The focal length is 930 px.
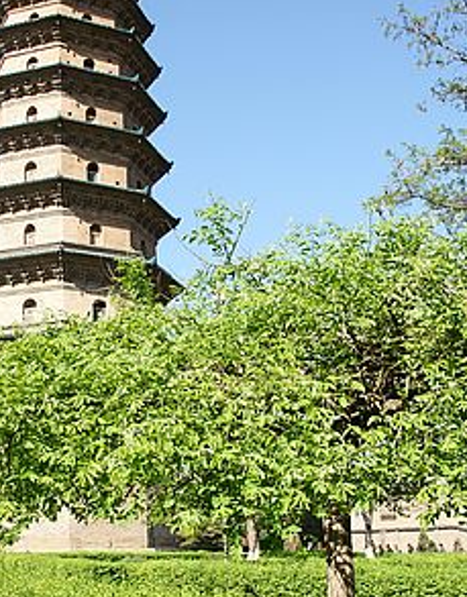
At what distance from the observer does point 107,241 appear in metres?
32.6

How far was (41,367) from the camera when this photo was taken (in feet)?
23.0

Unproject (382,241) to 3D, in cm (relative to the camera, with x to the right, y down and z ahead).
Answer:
(105, -40, 656)

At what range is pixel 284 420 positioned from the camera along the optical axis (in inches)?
228

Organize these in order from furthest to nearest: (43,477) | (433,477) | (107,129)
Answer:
1. (107,129)
2. (43,477)
3. (433,477)

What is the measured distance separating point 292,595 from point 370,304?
11.4 metres

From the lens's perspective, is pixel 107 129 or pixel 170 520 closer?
pixel 170 520

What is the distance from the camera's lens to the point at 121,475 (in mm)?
5756

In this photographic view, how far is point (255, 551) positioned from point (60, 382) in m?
22.6

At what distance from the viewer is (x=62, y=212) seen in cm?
3191

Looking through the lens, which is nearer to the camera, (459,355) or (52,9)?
(459,355)

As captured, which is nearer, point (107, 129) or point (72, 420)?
point (72, 420)

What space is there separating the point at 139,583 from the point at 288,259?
10200mm

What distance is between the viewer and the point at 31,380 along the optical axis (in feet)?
22.0

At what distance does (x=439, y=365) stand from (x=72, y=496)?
2.97 metres

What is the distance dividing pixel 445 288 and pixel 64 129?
1081 inches

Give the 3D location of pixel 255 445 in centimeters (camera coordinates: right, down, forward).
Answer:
(14, 89, 561)

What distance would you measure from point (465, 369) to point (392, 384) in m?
0.74

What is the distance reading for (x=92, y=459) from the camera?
6213mm

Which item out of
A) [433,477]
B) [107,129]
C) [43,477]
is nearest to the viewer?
[433,477]

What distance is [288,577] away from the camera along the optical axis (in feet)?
57.8

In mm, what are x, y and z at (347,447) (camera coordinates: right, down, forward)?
(710, 927, 5730)

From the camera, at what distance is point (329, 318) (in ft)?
20.9
